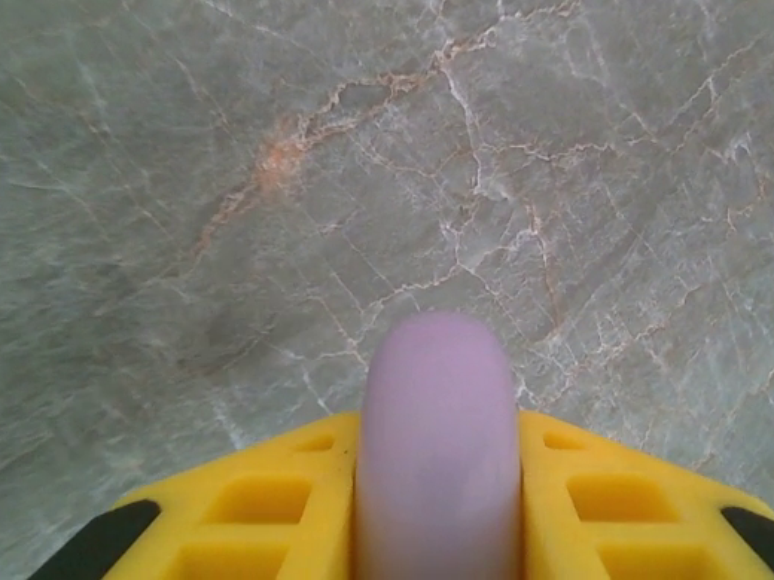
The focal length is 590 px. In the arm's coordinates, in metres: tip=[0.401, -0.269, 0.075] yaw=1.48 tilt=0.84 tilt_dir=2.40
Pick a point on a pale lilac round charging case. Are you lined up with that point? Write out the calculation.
Pale lilac round charging case: at (439, 437)
Going straight down, the gripper lands at: (302, 404)
Offset right in the picture: about -0.015 m, after correcting for the viewing angle (in raw pixels, the point is right of the landing spot)
Offset up in the picture: about 0.006 m, after correcting for the viewing angle (in raw pixels, the point is below the landing spot)
Picture right, in the arm's axes = (cos(yaw), sin(yaw)) = (cos(1.48), sin(1.48)) = (0.091, 0.996)
Picture up, in the arm's axes = (-sin(yaw), cos(yaw)) = (-0.996, 0.091)
Move = offset right * picture right + offset up * picture up = -0.015 * (0.091, 0.996) + 0.006 * (-0.996, 0.091) = (-0.007, -0.014) m
Goal = tip + move = (0.401, -0.269) + (-0.007, -0.014) = (0.394, -0.283) m
Length of the move = sqrt((-0.007)^2 + (-0.014)^2) = 0.016 m
Lined up (within 0.02 m)? 0.016 < 0.02, so yes
